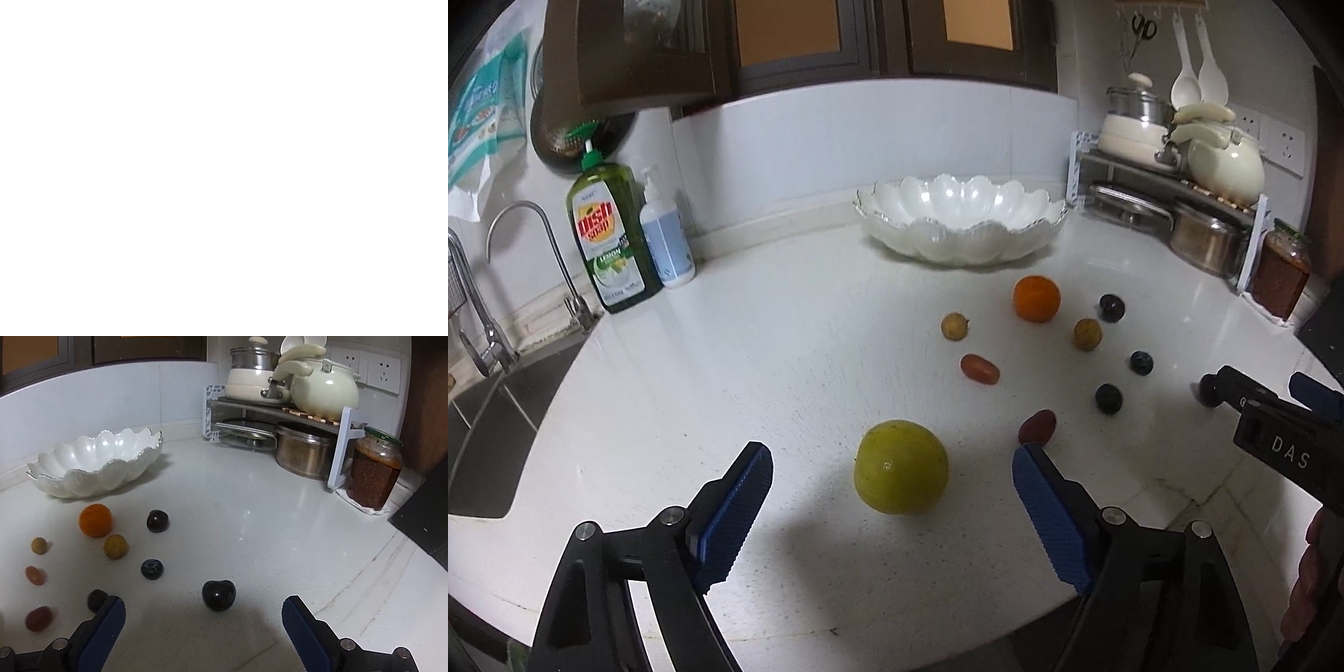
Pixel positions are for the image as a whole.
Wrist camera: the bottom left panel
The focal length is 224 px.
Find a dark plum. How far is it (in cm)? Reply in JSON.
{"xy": [219, 595], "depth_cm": 18.0}
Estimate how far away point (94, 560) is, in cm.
23.4
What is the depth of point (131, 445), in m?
0.472
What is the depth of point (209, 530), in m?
0.278
